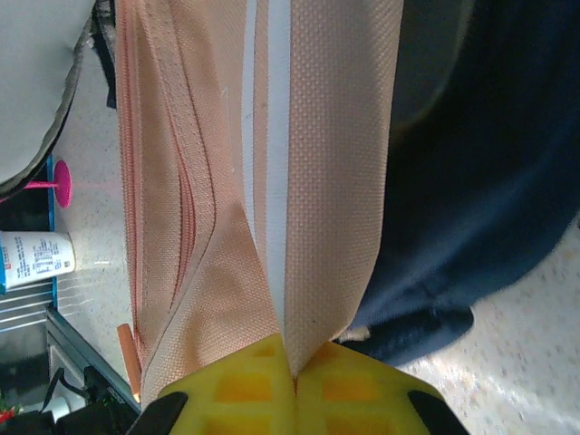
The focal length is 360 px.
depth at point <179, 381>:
0.067 m.
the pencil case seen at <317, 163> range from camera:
0.072 m.
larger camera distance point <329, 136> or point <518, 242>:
Point <518, 242>.
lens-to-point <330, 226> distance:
0.074 m.
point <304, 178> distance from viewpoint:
0.072 m.
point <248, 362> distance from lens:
0.074 m.
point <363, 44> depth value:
0.072 m.
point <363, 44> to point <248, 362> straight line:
0.070 m.
